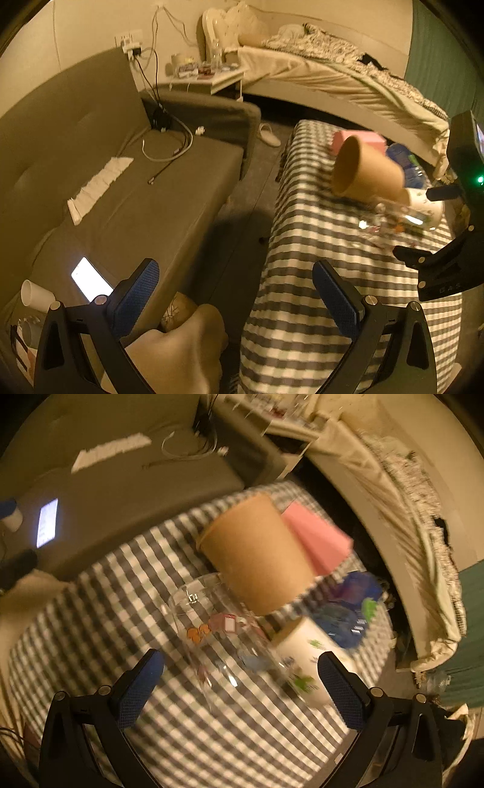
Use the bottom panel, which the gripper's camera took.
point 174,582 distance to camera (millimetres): 182
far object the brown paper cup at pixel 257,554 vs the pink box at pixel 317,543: pink box
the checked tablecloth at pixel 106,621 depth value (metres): 0.146
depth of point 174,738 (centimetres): 13.9
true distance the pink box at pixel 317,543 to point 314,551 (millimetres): 12
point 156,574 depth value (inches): 6.9
